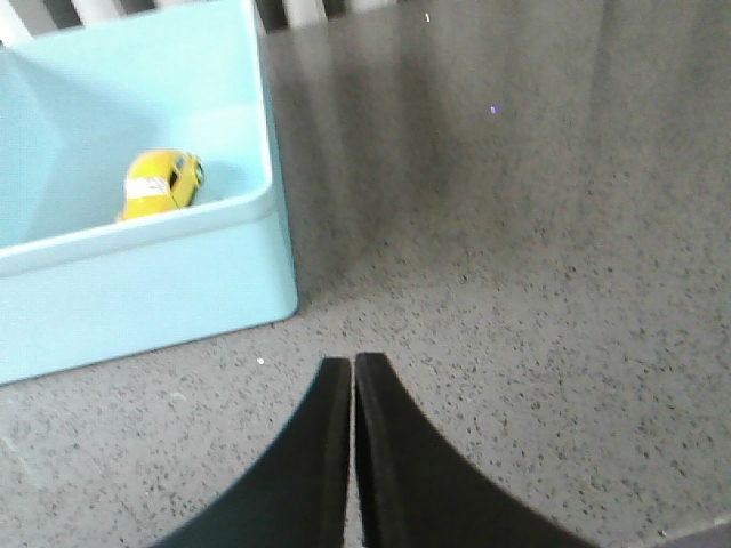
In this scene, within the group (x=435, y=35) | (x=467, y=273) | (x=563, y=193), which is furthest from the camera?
(x=435, y=35)

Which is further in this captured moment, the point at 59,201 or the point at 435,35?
the point at 435,35

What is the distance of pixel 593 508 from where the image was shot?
0.249 m

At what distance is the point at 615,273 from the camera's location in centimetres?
34.7

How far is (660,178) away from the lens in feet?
1.327

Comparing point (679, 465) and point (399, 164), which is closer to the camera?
point (679, 465)

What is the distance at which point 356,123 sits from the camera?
1.726 feet

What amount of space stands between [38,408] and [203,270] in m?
0.136

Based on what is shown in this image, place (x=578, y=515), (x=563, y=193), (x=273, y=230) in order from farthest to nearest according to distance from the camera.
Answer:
(x=563, y=193) → (x=273, y=230) → (x=578, y=515)

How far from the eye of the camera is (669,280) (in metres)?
0.336

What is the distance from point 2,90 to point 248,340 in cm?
33.9

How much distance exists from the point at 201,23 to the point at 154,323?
315 mm

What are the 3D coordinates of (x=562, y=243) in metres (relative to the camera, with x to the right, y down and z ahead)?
(0.130, -0.003, 0.371)

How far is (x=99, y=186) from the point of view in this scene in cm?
50.1

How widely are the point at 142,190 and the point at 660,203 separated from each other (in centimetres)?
37.3

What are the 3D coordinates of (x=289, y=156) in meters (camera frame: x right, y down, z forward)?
(-0.069, -0.082, 0.501)

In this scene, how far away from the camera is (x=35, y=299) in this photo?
0.304 meters

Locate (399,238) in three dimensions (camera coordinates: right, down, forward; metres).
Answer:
(0.024, -0.008, 0.399)

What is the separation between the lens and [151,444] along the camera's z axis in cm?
30.6

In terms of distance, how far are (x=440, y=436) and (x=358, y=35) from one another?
0.653 metres

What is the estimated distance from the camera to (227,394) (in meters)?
0.322

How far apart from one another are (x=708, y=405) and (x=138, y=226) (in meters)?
0.295
